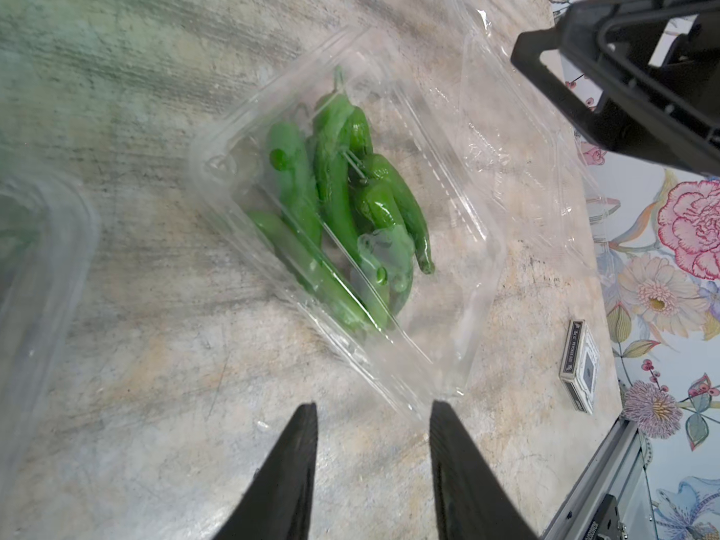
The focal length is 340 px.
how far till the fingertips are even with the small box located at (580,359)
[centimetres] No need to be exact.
~26 centimeters

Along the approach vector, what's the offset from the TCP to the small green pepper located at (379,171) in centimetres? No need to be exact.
~12 centimeters

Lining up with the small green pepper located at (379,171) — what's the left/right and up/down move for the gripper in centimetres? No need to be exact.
Right by 0 centimeters and up by 3 centimeters

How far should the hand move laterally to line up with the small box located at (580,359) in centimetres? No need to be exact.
Right by 26 centimeters

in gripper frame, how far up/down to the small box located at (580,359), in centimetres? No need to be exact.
Down by 25 centimeters

